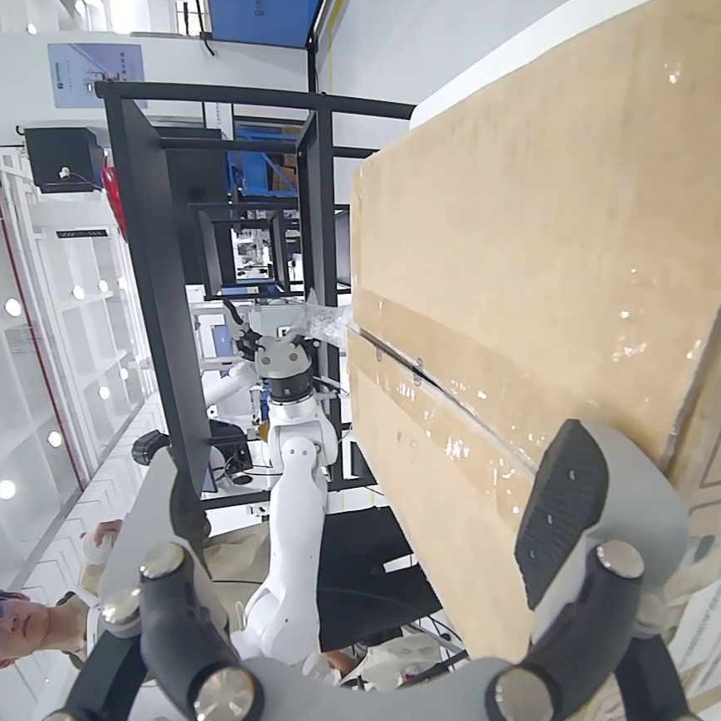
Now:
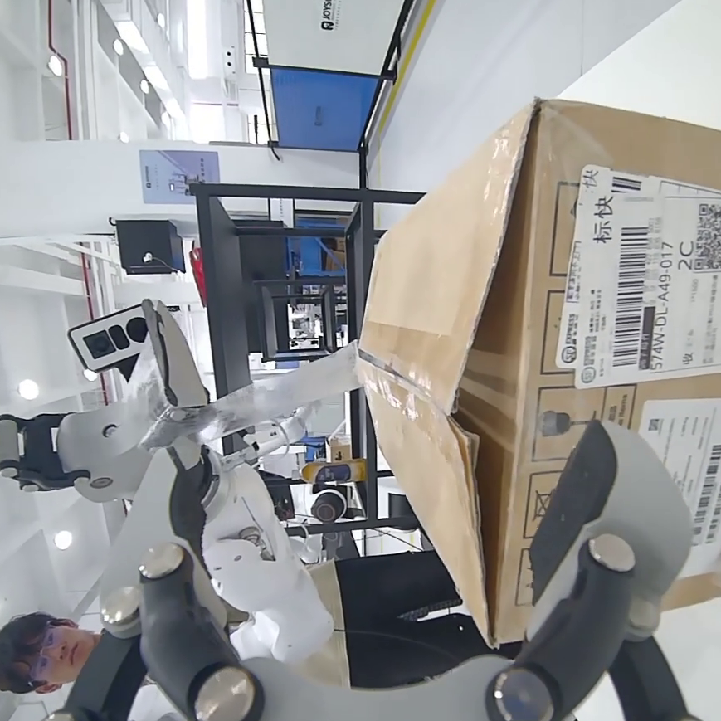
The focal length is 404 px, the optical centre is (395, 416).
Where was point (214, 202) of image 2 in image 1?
[129, 107]
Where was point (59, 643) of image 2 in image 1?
[10, 615]
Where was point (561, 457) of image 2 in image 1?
[683, 591]
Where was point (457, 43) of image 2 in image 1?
out of view
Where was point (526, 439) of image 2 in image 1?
hidden
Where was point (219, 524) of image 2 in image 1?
hidden
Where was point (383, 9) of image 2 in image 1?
out of view
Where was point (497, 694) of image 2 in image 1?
on the gripper
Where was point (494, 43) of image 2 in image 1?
out of view
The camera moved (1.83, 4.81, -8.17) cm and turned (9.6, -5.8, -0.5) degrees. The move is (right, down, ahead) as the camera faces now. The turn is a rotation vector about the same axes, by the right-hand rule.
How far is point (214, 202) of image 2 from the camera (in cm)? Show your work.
Same point in image 1: (129, 107)
Lens distortion: too large to triangulate
Depth ≈ 84.6 cm
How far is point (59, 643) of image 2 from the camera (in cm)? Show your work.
Same point in image 1: (10, 615)
Lens distortion: too large to triangulate
Depth ≈ 102.0 cm
